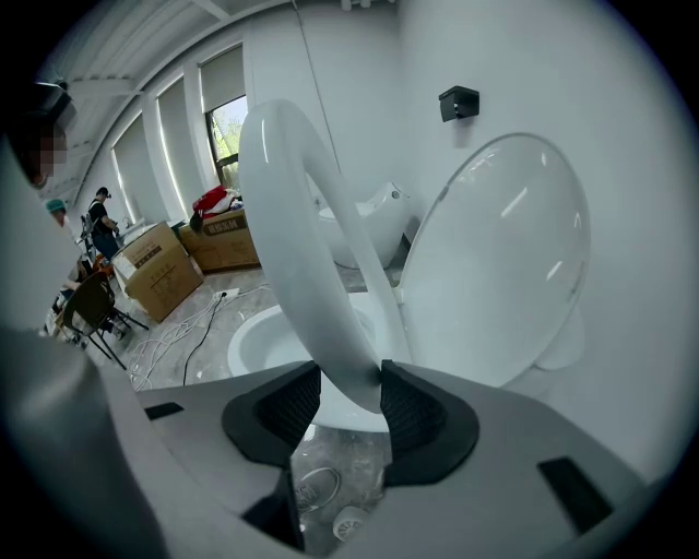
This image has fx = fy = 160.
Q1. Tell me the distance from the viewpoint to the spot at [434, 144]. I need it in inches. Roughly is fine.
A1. ~30in

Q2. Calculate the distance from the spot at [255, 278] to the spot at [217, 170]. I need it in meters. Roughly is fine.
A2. ~1.82m

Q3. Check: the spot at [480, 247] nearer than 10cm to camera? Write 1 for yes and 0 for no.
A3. 0

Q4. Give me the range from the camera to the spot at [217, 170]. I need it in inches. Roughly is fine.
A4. ~64in

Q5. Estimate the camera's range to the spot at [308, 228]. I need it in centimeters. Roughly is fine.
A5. ~7cm

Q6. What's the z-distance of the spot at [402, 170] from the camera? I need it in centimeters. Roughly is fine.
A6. ~143cm

